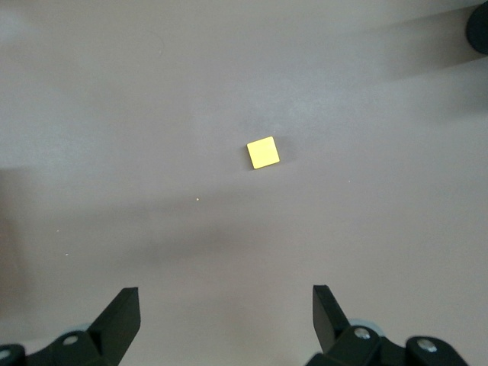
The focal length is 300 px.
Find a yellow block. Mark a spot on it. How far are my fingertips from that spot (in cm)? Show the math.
Where the fingertips would meet: at (226, 291), depth: about 16.4 cm
Yellow block: at (263, 152), depth: about 55.6 cm
Forward = object depth - fingertip depth = 55.6 - 16.4 = 39.2 cm
Right of the fingertips: about 4.4 cm
Down from the fingertips: about -12.0 cm
Total distance = sqrt(forward^2 + right^2 + down^2) = sqrt(39.2^2 + 4.4^2 + (-12.0)^2) = 41.2 cm
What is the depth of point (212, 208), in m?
0.610
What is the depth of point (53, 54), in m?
0.578
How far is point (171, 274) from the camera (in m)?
0.633
